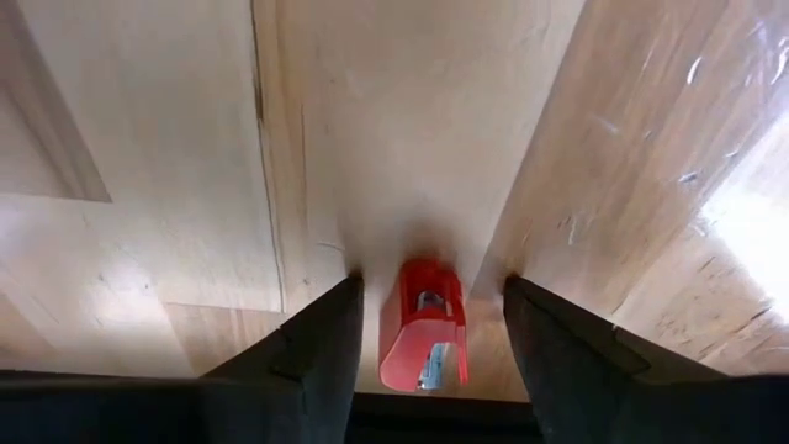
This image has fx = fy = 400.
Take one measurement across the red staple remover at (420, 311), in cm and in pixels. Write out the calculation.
Actual span ≈ 2.6 cm
Edge pixels: (418, 259), (423, 367)
Apparent span = √((423 - 418)² + (367 - 259)²) = 108 px
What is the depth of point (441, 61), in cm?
6.6
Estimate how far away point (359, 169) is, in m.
0.079
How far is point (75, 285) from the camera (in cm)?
10.4
